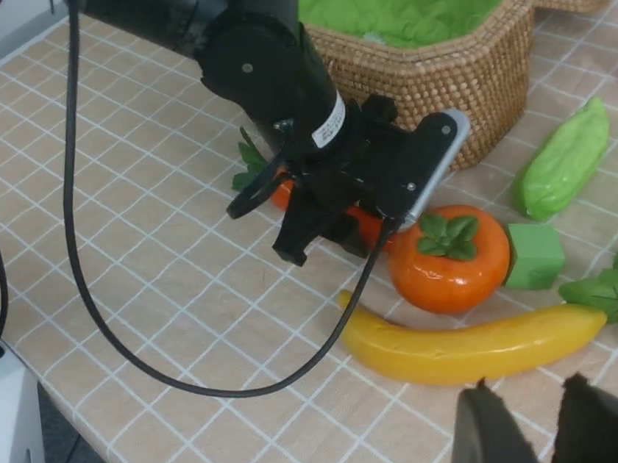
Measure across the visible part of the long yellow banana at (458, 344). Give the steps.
Actual size ≈ 16.2 cm
Edges: (346, 345), (586, 344)
Size in the image = sqrt((586 - 346)^2 + (345 - 344)^2) = 240 px
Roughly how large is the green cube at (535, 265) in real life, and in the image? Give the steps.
Actual size ≈ 4.9 cm
Edges: (534, 289), (537, 224)
Size in the image = sqrt((537 - 534)^2 + (289 - 224)^2) = 65 px
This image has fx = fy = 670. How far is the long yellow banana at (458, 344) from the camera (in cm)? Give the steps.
Distance from the camera = focal length * actual size / size in the image = 670 * 16.2 / 240 = 45.2 cm
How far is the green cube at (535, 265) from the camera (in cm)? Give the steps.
Distance from the camera = focal length * actual size / size in the image = 670 * 4.9 / 65 = 50.5 cm
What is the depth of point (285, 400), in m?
0.493
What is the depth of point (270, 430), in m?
0.480
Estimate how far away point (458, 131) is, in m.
0.437
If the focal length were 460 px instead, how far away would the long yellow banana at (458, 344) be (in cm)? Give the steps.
Distance from the camera = focal length * actual size / size in the image = 460 * 16.2 / 240 = 31.1 cm
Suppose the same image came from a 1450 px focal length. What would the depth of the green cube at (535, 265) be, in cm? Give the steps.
Distance from the camera = focal length * actual size / size in the image = 1450 * 4.9 / 65 = 109.3 cm
